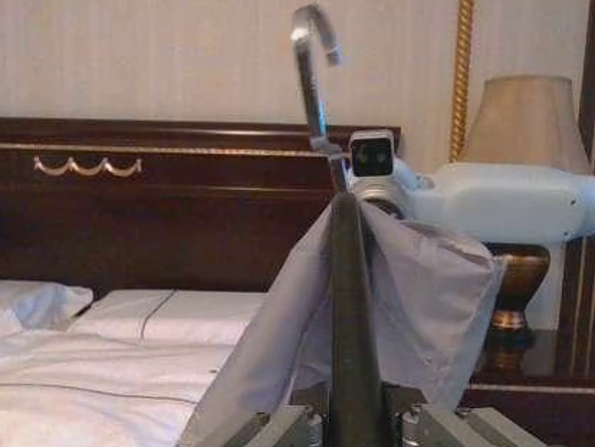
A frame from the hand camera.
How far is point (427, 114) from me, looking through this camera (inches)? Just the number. 71.3
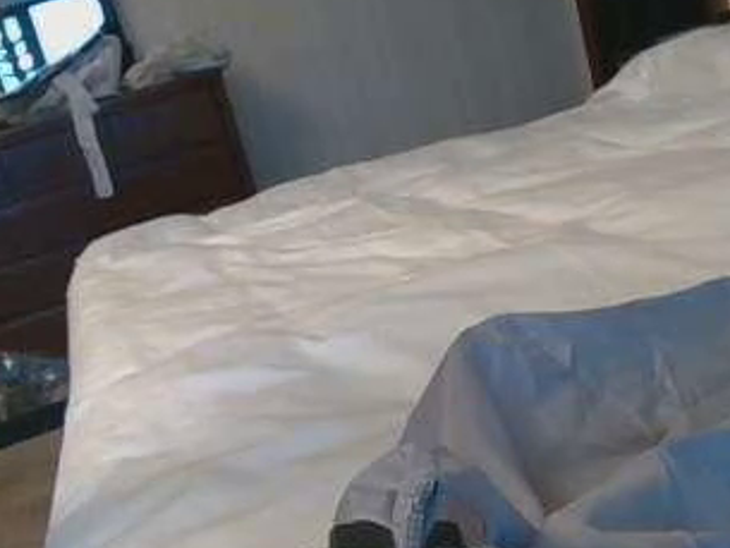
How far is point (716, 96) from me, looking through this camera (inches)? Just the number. 58.9
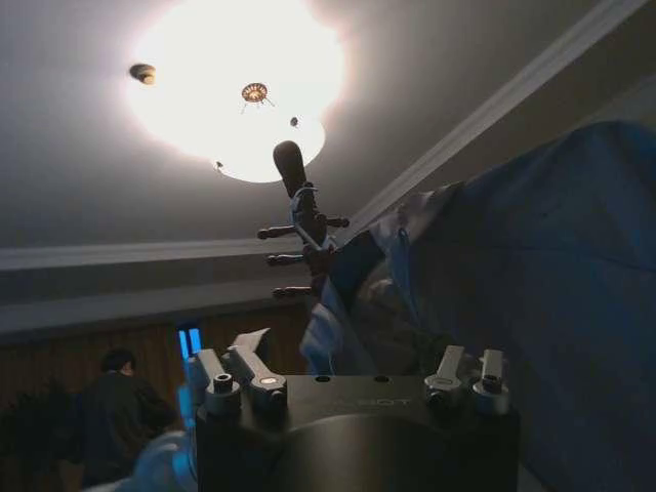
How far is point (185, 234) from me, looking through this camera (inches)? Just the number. 138.7
